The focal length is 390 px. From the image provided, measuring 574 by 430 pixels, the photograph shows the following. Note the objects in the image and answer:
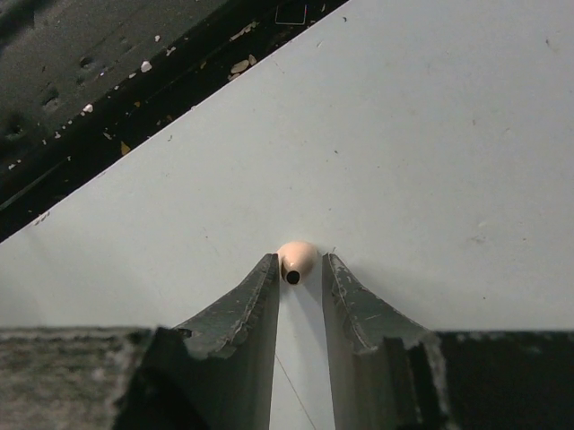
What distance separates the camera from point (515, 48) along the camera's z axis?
0.128 m

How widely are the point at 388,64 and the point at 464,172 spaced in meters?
0.048

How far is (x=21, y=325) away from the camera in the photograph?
19.8 cm

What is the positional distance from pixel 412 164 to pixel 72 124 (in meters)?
0.143

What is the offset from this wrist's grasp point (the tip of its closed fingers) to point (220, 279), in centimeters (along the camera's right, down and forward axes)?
(-3.4, 1.0, 1.8)

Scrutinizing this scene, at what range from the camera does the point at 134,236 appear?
0.174 metres

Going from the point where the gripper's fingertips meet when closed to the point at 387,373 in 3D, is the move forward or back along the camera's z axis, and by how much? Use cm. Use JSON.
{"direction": "back", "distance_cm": 10.5}

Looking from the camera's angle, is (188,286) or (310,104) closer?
(310,104)

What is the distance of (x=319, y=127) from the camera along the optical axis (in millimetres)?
147

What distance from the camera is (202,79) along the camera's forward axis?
0.159 metres

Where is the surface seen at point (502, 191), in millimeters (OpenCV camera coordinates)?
(78, -9, 136)

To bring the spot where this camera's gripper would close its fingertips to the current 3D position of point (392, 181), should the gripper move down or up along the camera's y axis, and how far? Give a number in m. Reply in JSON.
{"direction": "up", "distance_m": 0.030}

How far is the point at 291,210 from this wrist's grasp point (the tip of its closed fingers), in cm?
2.1

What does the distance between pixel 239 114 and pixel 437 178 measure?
0.080 meters

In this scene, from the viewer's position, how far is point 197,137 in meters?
0.159

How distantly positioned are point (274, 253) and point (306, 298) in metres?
0.023

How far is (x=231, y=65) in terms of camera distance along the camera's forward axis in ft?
0.510

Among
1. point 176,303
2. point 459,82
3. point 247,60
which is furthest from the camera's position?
point 176,303

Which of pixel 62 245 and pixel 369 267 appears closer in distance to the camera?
pixel 369 267

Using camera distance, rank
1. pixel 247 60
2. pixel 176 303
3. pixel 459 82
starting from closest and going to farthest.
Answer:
pixel 459 82 < pixel 247 60 < pixel 176 303

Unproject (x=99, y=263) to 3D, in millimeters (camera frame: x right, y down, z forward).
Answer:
(-87, 23, 181)

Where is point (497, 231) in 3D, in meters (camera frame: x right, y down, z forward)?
(0.078, 0.006, 0.139)

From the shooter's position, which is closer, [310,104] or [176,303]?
[310,104]

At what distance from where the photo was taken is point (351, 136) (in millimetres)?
145

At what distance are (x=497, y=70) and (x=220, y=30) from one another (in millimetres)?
103

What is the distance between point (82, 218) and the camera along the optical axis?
17.8cm
